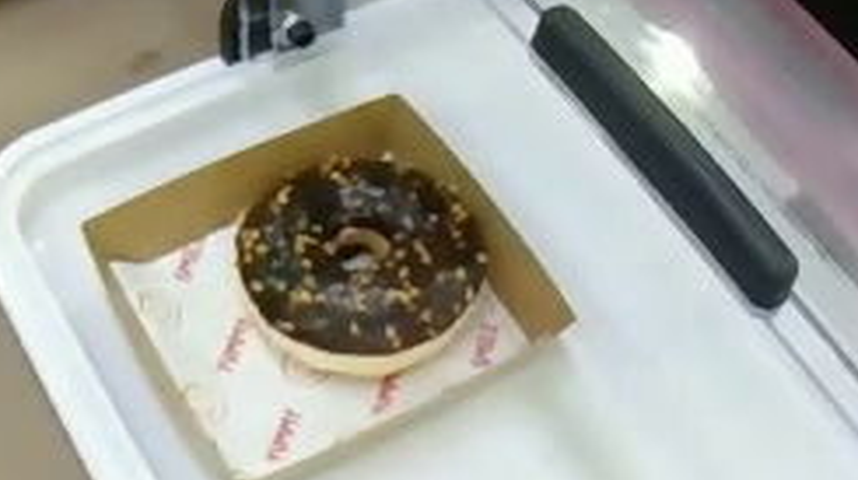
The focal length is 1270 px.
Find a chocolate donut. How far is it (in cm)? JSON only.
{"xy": [362, 257], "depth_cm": 47.5}
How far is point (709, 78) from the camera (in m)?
0.320
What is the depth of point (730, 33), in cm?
34.2
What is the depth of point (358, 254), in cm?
47.6
